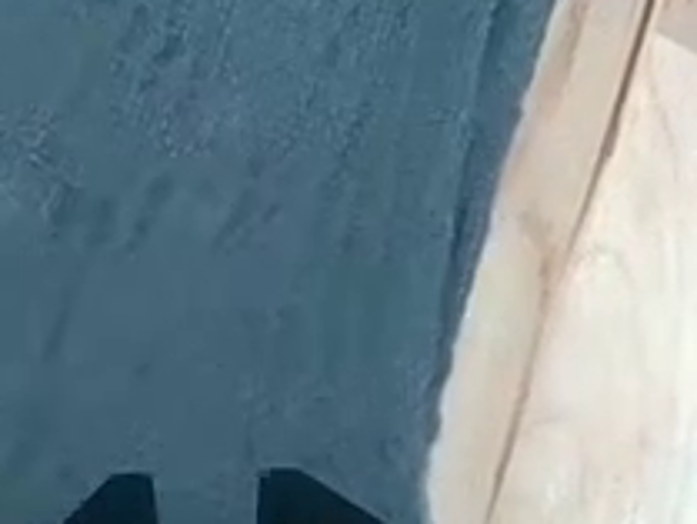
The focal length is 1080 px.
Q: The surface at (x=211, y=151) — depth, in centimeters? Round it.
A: Roughly 16 centimeters from the viewpoint.
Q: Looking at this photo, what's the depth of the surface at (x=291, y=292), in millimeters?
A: About 160 millimeters from the camera.
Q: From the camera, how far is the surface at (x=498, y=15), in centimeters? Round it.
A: Estimated at 19 centimeters.
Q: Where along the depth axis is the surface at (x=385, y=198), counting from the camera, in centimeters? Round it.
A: Maybe 17 centimeters.
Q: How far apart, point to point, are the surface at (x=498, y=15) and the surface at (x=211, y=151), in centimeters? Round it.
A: My estimate is 6 centimeters.
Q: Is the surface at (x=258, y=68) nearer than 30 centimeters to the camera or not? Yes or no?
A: yes
